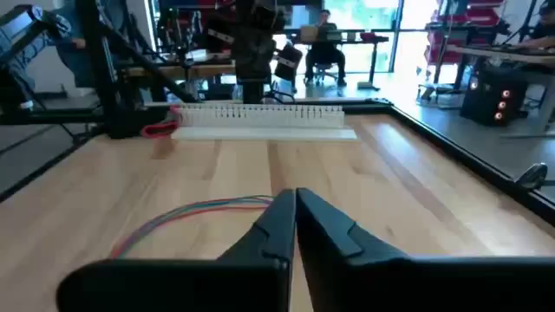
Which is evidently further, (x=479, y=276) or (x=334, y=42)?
(x=334, y=42)

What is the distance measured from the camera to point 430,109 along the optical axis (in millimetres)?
3539

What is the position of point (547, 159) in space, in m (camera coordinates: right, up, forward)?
(2.264, -0.037, 2.320)

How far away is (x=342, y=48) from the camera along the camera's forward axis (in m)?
4.539

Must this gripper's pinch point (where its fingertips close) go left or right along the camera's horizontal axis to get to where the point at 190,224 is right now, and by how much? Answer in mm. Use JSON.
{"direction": "left", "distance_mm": 124}

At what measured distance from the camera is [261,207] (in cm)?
40.8

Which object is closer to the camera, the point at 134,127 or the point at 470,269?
the point at 470,269

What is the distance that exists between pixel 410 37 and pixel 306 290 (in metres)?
5.142

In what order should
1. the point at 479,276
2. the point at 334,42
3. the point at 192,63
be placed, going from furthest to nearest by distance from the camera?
the point at 334,42
the point at 192,63
the point at 479,276

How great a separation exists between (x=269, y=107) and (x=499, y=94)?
3262 mm

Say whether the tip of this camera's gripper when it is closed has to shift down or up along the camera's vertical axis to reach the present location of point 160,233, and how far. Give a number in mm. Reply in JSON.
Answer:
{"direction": "down", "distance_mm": 82}

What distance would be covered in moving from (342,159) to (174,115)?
1.333 ft

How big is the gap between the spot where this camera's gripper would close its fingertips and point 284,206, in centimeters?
2.5

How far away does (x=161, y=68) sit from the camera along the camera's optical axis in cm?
203.6

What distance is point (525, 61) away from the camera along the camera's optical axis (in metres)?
2.390

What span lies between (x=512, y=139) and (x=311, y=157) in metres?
3.057

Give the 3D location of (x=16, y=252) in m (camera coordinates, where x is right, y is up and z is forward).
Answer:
(-0.305, -0.115, 0.328)

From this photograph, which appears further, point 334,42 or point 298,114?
point 334,42

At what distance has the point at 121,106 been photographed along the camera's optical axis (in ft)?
2.374

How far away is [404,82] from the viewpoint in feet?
15.144

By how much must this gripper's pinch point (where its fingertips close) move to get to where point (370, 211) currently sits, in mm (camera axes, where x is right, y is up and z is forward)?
(124, -63, 289)

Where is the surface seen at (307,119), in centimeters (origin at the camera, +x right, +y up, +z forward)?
(7.6, 8.5, 67.5)

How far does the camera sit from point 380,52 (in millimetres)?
4690

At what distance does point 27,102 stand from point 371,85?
442.9cm

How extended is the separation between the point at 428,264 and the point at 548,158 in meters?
3.230

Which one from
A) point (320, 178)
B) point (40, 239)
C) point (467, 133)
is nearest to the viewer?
point (40, 239)

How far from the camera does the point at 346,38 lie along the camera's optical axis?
14.158 feet
